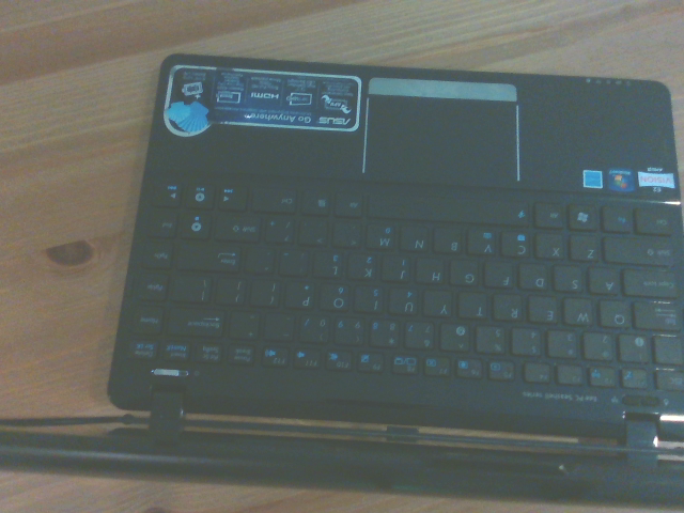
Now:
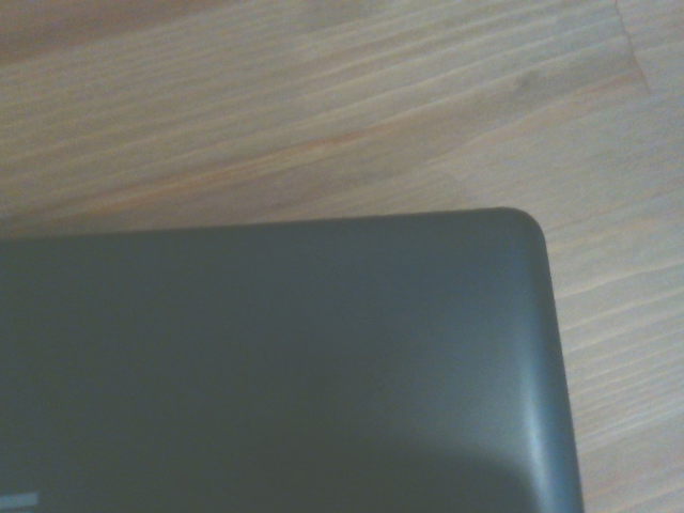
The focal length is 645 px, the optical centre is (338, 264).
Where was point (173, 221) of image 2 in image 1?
[459, 62]
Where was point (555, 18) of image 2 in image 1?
out of view
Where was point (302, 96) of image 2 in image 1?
[518, 12]
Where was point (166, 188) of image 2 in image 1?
[456, 48]
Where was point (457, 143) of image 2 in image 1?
[592, 34]
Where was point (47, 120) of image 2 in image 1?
[406, 19]
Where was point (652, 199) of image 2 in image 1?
out of view
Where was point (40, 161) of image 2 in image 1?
[403, 36]
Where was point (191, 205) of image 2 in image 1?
[467, 55]
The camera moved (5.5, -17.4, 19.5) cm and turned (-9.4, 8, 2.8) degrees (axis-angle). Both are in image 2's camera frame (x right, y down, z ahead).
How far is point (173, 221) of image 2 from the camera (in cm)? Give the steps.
Match in image 1: (459, 62)
Lens distortion: small
Without the rotation = (459, 62) rotated by (9.4, -8, -2.8) degrees = (359, -61)
Disparity in y = -61 - 221 = -282 px
Pixels from centre = -61 - 264 = -325 px
Depth = (focal length · move down - pixels from centre · move ahead) / disparity = (645 · (-17.4) - (-325) · 19.5) / (-282) = (-11223 - (-6337.5)) / (-282) = -4885.5 / (-282) = 17.3 cm
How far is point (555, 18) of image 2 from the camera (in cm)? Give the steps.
Match in image 1: out of view, so can't triangulate
Estimated depth ≈ 19.5 cm
